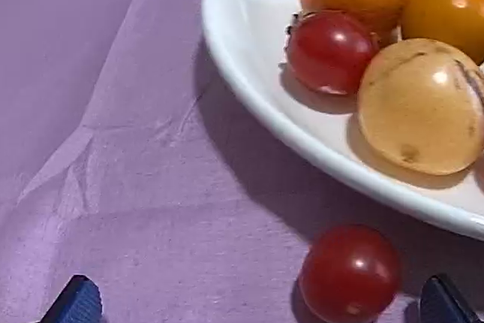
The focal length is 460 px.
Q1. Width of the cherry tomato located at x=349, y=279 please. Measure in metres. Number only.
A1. 0.027

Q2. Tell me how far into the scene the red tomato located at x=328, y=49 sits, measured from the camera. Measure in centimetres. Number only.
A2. 15.4

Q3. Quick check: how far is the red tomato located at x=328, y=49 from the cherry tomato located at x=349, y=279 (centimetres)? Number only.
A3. 7.9

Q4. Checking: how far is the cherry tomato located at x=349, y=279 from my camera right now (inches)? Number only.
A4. 4.4

